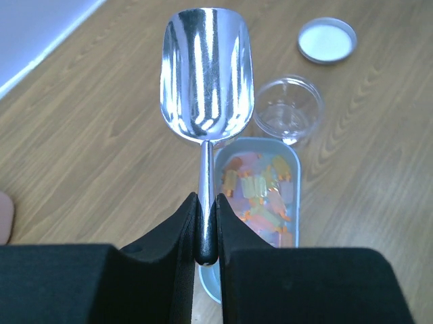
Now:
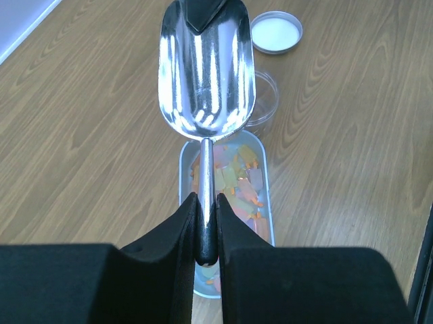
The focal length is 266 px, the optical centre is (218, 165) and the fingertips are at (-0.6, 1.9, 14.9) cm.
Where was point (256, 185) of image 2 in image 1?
[286, 198]
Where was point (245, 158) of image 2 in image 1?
[278, 170]
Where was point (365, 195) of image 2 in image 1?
[400, 225]
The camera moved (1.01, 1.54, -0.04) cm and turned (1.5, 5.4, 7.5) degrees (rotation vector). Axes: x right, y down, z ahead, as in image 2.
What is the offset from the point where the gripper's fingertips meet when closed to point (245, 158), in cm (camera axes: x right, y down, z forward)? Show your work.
Same point in image 1: (278, 170)
Lens distortion: small, but the point shifts too little to triangulate reliably
Estimated depth ≈ 34.4 cm
Right of the camera = (x - centre x) · depth / focal length = (245 - 218) · 34.4 / 266 = 3.5 cm
Down from the camera = (y - centre y) · depth / focal length = (158 - 165) · 34.4 / 266 = -0.9 cm
Offset = (right, down, depth) - fingertips = (3.5, -0.9, 34.4) - (-0.6, 1.9, 14.9) = (4.1, -2.8, 19.5) cm
Between the fingers? no
